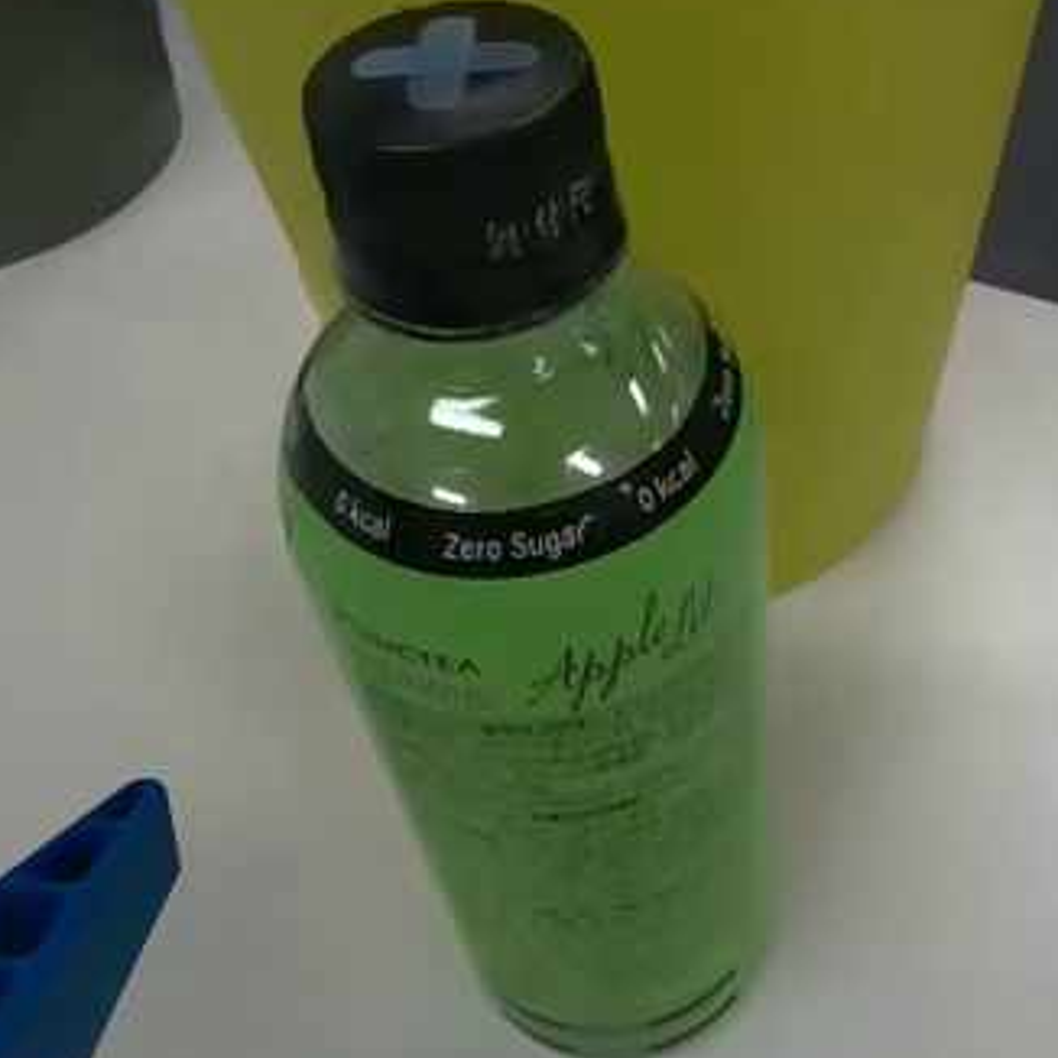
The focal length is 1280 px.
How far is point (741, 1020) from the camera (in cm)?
25.7
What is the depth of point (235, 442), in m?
0.384
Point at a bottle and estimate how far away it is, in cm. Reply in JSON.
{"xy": [533, 524], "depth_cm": 13.8}
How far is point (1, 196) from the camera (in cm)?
43.7
